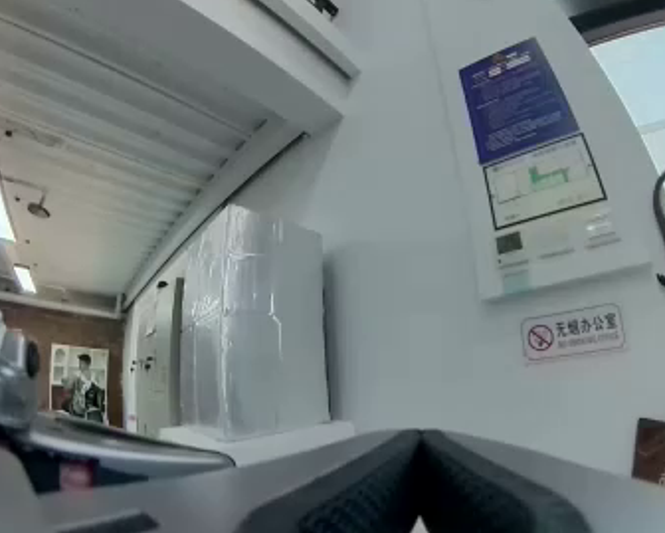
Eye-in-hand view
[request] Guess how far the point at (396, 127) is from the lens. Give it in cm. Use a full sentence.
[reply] From the viewpoint of this photo, the point at (396, 127) is 114.8 cm away.
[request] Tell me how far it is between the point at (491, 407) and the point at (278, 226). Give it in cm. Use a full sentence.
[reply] The distance separating the point at (491, 407) and the point at (278, 226) is roughly 86.0 cm.
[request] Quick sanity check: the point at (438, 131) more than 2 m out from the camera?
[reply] no
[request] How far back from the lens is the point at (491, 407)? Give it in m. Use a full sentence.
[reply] The point at (491, 407) sits 0.639 m from the camera.
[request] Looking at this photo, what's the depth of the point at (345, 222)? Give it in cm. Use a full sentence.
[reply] The point at (345, 222) sits 122.5 cm from the camera.
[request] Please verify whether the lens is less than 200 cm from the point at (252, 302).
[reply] yes
